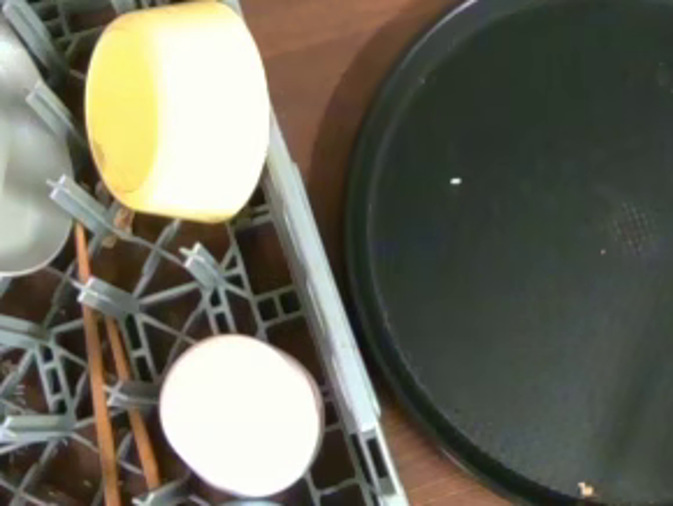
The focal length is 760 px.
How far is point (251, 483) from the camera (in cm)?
32.7
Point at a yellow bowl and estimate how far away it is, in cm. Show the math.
Position in the image: (179, 91)
Endpoints: (177, 5), (177, 217)
Span in the image = 217 - 5 = 212 px
Real span ≈ 10.3 cm
Distance = focal length · real span / span in the image = 760 · 10.3 / 212 = 36.9 cm
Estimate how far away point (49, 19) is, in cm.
47.5
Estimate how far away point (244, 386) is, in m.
0.32
